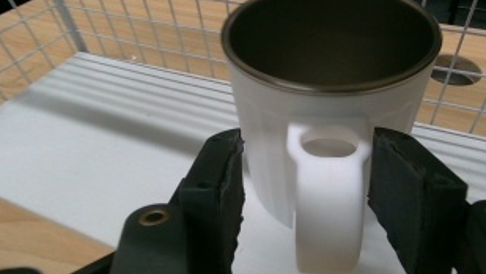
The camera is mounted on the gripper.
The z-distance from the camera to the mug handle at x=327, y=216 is 0.10 metres.
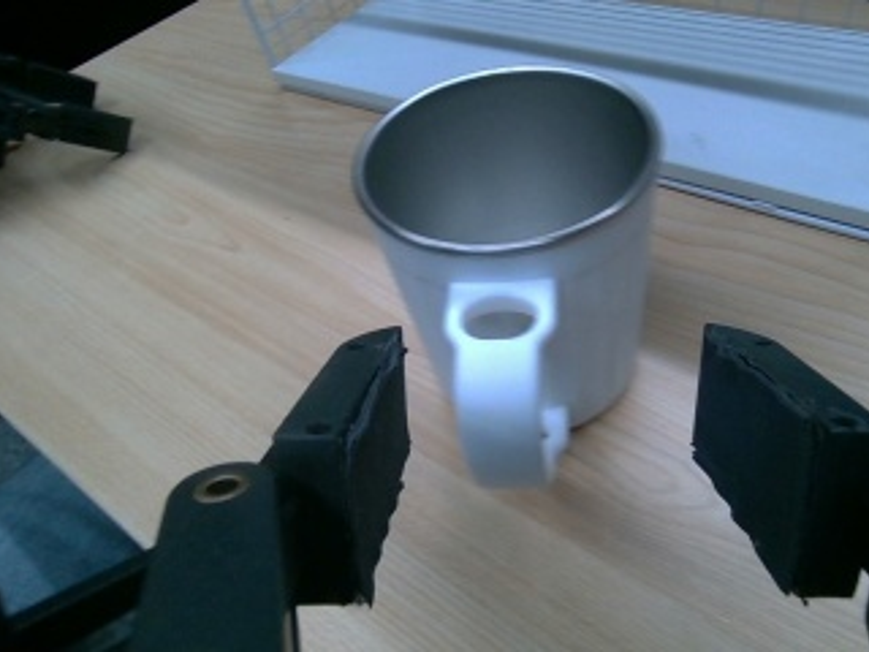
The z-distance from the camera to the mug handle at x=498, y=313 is 0.15 metres.
